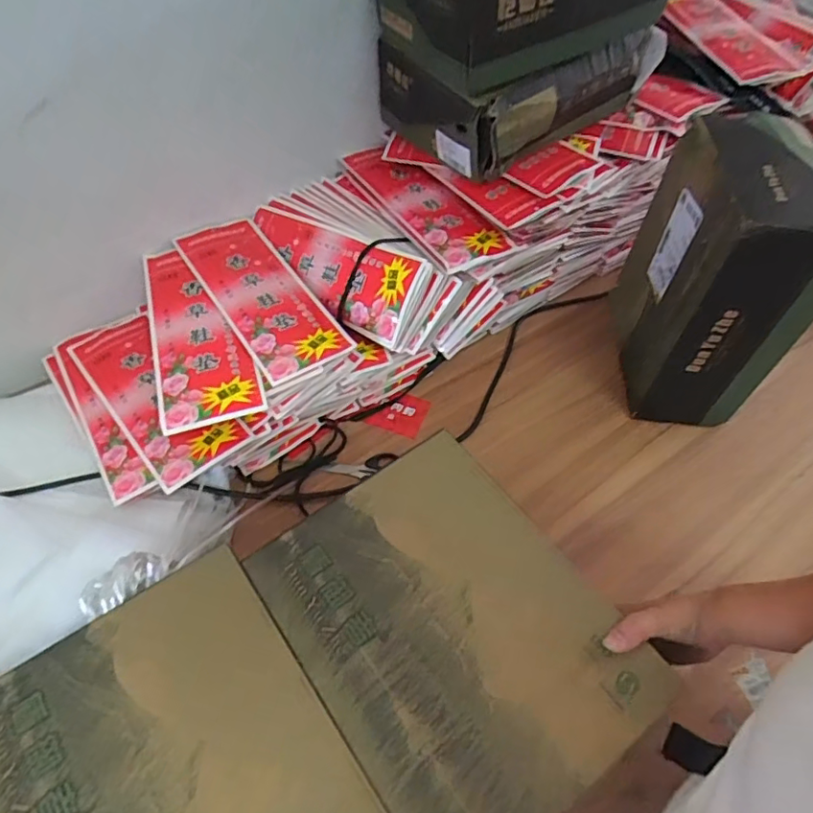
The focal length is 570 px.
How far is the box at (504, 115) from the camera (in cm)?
79.6
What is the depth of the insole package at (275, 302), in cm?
74.7
